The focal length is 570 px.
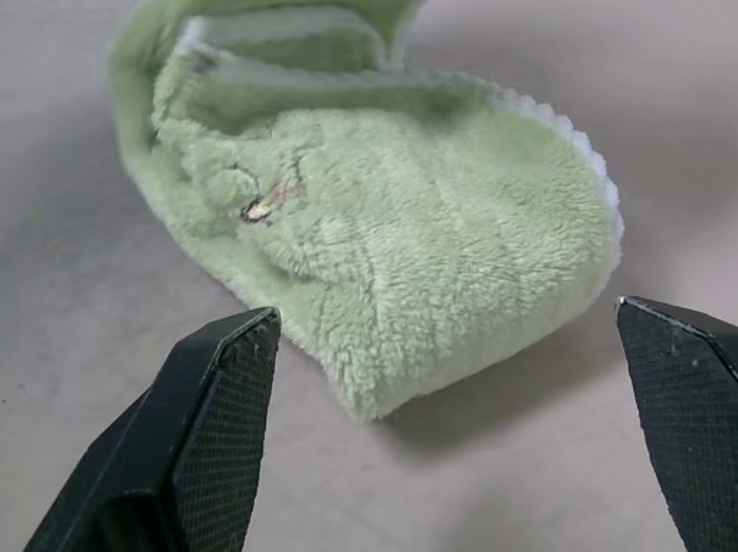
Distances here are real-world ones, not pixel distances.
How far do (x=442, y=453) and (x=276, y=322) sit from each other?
72 mm

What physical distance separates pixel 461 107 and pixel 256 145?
0.07 meters

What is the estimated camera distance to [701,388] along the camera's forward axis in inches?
2.89

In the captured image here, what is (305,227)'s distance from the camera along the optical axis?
147mm

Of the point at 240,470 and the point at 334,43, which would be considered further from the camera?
the point at 334,43

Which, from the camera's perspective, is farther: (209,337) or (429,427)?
(429,427)

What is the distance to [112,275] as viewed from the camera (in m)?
0.19

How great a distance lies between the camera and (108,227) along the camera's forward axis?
0.663 ft

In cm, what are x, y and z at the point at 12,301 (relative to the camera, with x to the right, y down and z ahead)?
(-11.3, 0.8, 18.4)

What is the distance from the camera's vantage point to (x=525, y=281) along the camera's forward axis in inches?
5.55

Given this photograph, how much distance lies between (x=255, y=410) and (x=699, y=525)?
0.214 ft

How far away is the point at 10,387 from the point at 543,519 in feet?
0.50

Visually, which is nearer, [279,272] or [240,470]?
[240,470]

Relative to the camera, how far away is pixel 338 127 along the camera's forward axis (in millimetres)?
175

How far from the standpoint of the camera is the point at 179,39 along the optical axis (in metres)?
0.17

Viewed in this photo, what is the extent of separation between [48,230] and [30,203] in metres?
0.02

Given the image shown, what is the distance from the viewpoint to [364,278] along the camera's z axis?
0.448ft

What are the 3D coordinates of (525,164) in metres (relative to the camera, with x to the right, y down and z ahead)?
(0.047, -0.033, 0.167)

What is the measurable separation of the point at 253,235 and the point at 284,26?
2.84 inches

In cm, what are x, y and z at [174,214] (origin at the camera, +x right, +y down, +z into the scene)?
(-6.1, -1.9, 18.3)

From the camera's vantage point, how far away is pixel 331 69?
195mm
